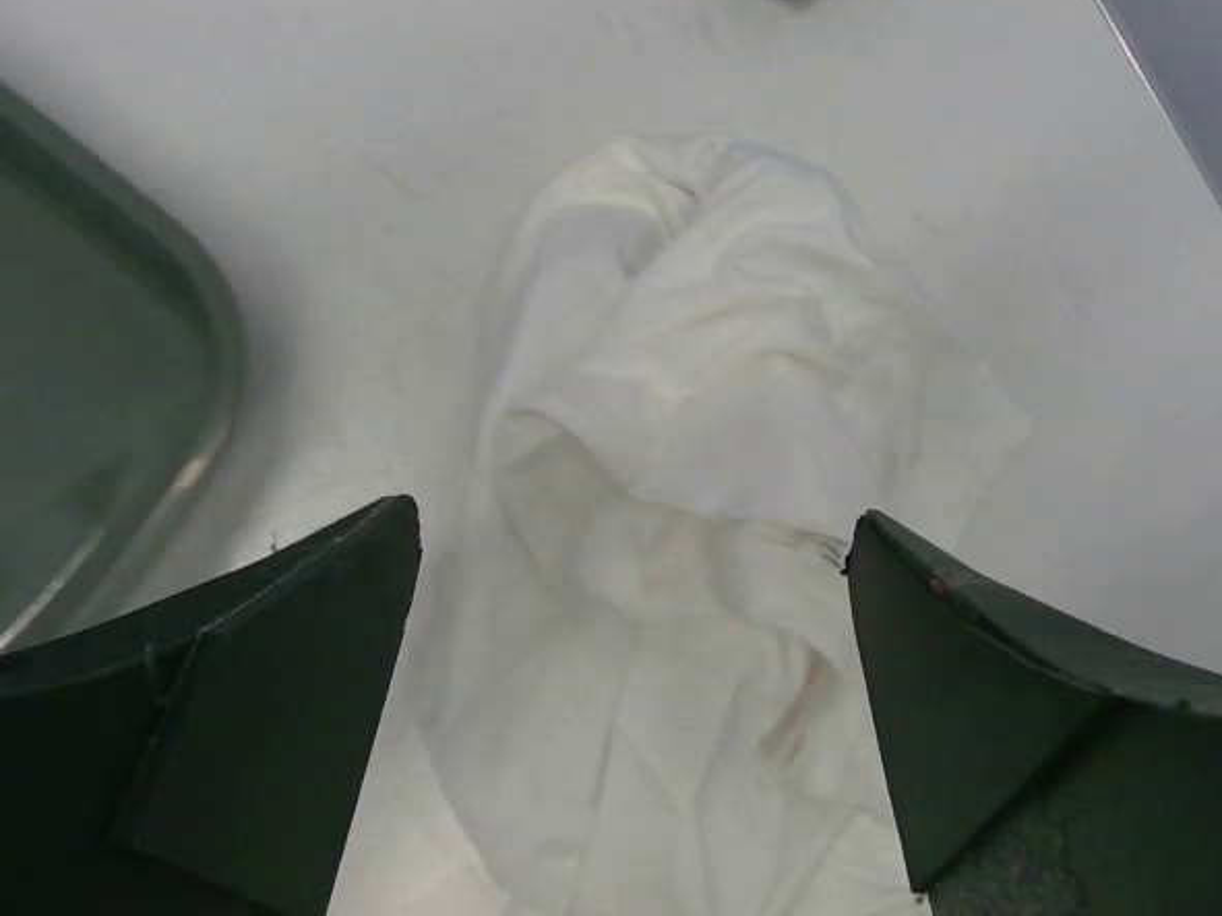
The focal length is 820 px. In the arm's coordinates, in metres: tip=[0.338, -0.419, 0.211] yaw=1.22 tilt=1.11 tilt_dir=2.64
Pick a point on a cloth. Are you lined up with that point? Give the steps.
Cloth: at (718, 379)
Where the gripper would land, going straight down: (513, 557)
Offset right in the image ≈ 0.085 m
Offset up in the image ≈ 0.079 m
Image right, in the arm's axes = (cos(yaw), sin(yaw)) = (cos(1.22), sin(1.22)) = (0.344, 0.939)
Image up, in the arm's axes = (-sin(yaw), cos(yaw)) = (-0.939, 0.344)
Move = offset right · image right + offset up · image up = 0.085 · (0.344, 0.939) + 0.079 · (-0.939, 0.344) = (-0.045, 0.107) m
Goal = tip + move = (0.338, -0.419) + (-0.045, 0.107) = (0.293, -0.312) m
Length of the move = √((-0.045)² + 0.107²) = 0.116 m
Lined up (within 0.02 m)? 0.116 ≥ 0.02, so no
